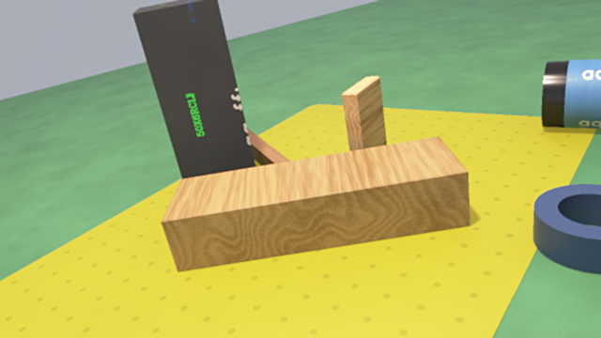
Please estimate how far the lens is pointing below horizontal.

Roughly 24 deg

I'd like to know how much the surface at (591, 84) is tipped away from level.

Roughly 57 deg

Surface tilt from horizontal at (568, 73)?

Roughly 35 deg

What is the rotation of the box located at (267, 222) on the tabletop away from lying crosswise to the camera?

Roughly 1 deg

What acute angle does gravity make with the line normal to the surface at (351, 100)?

Roughly 90 deg

